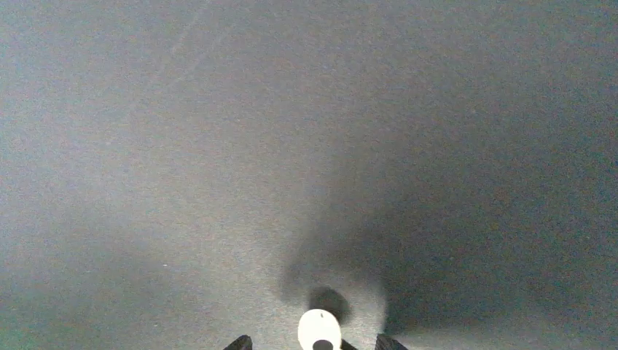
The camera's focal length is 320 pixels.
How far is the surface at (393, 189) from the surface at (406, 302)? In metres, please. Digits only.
0.040

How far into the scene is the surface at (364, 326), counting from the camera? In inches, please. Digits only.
4.6

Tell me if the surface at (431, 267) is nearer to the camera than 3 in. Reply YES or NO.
NO

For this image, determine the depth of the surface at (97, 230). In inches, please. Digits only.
6.5

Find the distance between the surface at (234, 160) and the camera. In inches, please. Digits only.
5.3

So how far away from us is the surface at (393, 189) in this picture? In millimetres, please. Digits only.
113

